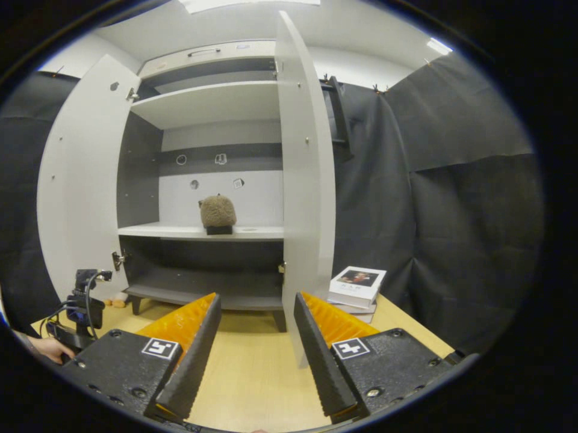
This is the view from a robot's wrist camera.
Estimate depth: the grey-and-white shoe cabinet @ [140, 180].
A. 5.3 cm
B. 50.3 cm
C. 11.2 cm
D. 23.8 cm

B.

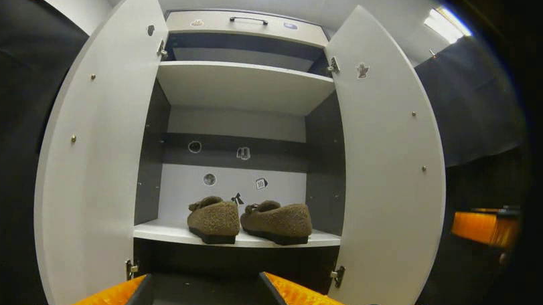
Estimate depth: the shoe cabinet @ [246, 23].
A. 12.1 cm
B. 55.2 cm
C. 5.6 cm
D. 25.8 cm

B.

